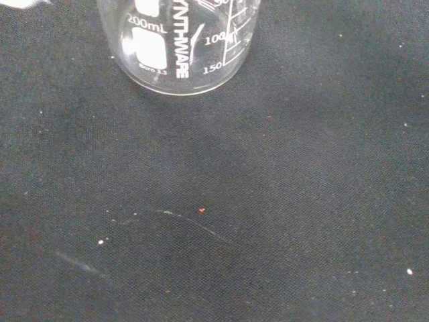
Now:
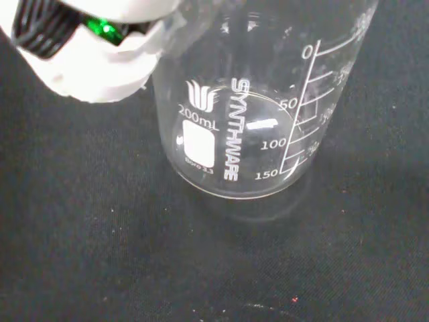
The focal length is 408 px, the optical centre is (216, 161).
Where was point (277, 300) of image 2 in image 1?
[186, 209]
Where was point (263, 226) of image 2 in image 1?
[186, 142]
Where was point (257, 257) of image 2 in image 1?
[175, 170]
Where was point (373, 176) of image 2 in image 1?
[301, 105]
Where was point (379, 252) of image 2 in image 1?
[288, 176]
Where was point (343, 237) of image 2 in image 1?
[258, 160]
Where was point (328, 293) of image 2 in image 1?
[233, 207]
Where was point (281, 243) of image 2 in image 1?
[200, 159]
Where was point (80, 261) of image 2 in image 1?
[6, 157]
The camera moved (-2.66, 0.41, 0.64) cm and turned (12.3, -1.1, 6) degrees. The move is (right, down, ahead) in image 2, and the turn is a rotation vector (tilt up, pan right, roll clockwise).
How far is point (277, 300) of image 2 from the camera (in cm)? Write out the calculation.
Match in image 1: (186, 209)
Lens distortion: small
Without the rotation = (186, 209) rotated by (-12.3, 1.1, -6) degrees = (203, 304)
Parallax in x = 203 - 277 = -74 px
Pixels from centre = 203 - 216 = -13 px
Depth = (focal length * move right - pixels from centre * move ahead) / parallax = (408 * (-2.66) - (-13) * 0.64) / (-74) = (-1085.28 - (-8.32)) / (-74) = -1076.96 / (-74) = 14.6 cm
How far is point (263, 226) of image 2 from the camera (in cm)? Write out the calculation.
Match in image 1: (186, 142)
Lens distortion: small
Without the rotation = (186, 142) rotated by (-12.3, 1.1, -6) degrees = (196, 233)
Parallax in x = 196 - 263 = -67 px
Pixels from centre = 196 - 216 = -20 px
Depth = (focal length * move right - pixels from centre * move ahead) / parallax = (408 * (-2.66) - (-20) * 0.64) / (-67) = (-1085.28 - (-12.8)) / (-67) = -1072.48 / (-67) = 16.0 cm
